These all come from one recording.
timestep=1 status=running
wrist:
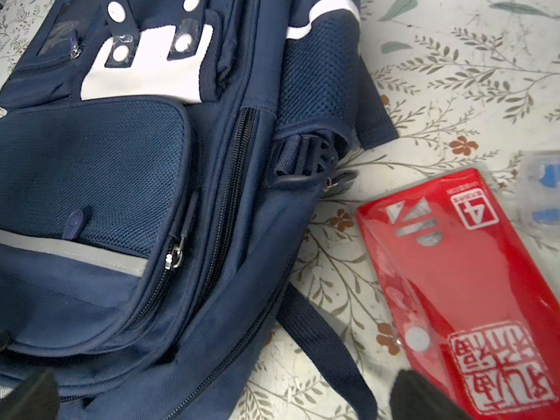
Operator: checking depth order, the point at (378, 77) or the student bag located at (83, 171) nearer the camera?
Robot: The student bag located at (83, 171).
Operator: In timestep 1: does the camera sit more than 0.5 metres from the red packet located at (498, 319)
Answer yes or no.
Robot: No.
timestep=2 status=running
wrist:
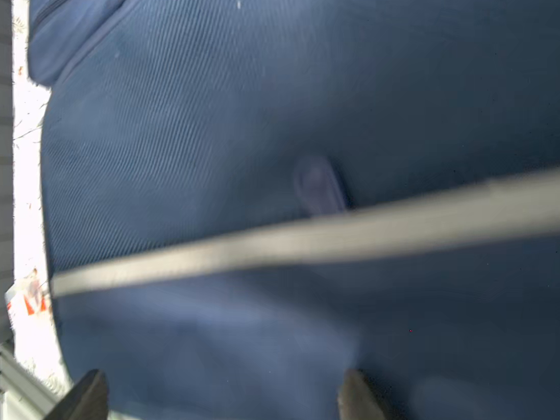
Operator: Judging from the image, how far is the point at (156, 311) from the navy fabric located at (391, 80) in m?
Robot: 0.116 metres.
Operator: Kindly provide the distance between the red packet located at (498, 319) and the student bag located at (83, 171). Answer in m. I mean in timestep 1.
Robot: 0.262 metres.
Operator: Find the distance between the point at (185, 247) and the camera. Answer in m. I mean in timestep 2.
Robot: 0.129 metres.
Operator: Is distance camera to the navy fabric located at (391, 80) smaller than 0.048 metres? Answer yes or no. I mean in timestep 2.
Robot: No.
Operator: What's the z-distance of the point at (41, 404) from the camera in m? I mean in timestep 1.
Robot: 0.081 metres.
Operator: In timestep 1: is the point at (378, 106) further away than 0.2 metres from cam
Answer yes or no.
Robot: Yes.
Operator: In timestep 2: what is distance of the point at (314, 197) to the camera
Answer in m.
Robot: 0.103 metres.
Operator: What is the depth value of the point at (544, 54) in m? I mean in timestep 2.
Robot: 0.077 metres.
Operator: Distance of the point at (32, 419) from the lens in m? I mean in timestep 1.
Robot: 0.077 metres.
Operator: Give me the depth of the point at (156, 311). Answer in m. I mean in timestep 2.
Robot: 0.138 metres.
